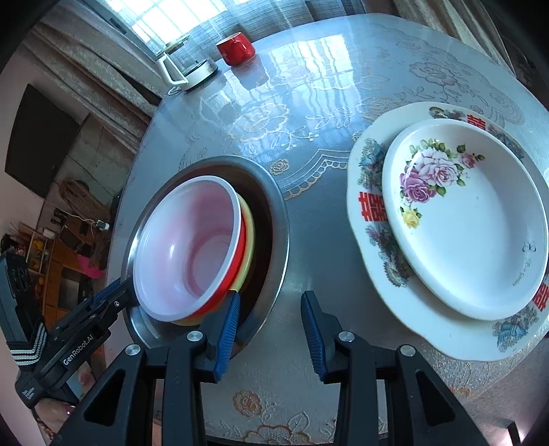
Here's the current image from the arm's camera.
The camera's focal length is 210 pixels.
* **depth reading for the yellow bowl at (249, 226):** 0.129 metres
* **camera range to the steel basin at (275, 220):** 0.122 metres
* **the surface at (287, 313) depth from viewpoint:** 0.151 metres
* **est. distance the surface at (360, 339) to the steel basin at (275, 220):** 0.079 metres
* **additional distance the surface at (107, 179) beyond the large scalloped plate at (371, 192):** 1.085 metres
